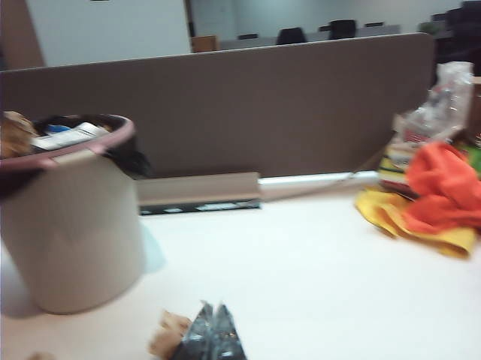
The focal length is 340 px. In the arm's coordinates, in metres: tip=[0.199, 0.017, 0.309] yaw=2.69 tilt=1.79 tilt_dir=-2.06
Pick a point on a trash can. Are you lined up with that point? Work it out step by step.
Trash can: at (71, 226)
Going straight down, the gripper lands: below the image
Offset right in the image ≈ -0.251 m
Offset up in the image ≈ 0.339 m
Image right, in the arm's axes = (cos(yaw), sin(yaw)) = (cos(2.69), sin(2.69)) = (-0.900, 0.436)
Image up, in the arm's axes = (-sin(yaw), cos(yaw)) = (-0.436, -0.900)
Move = offset right · image right + offset up · image up = -0.251 · (-0.900, 0.436) + 0.339 · (-0.436, -0.900) = (0.078, -0.415) m
Goal = tip + move = (0.199, 0.017) + (0.078, -0.415) = (0.277, -0.398) m
Distance to move = √(0.078² + (-0.415)²) = 0.422 m
Lined up (within 0.02 m)? 0.422 ≥ 0.02, so no
